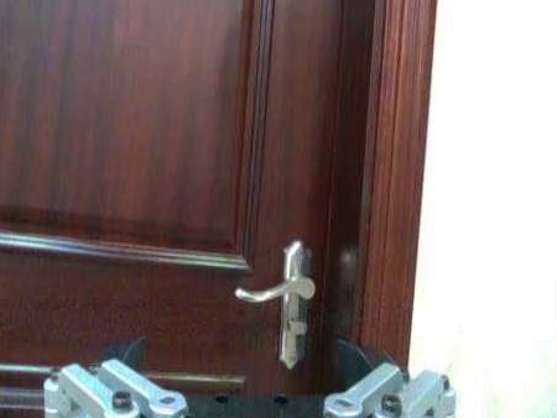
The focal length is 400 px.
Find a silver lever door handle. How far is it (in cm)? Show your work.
Position in the image: (303, 286)
Edge pixels: (235, 293), (314, 286)
Size in the image = sqrt((314 - 235)^2 + (293 - 286)^2) = 79 px
Actual size ≈ 11.2 cm
Distance from the camera = focal length * actual size / size in the image = 400 * 11.2 / 79 = 56.7 cm
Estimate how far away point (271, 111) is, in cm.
60.1
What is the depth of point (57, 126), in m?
0.552
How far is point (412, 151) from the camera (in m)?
0.514
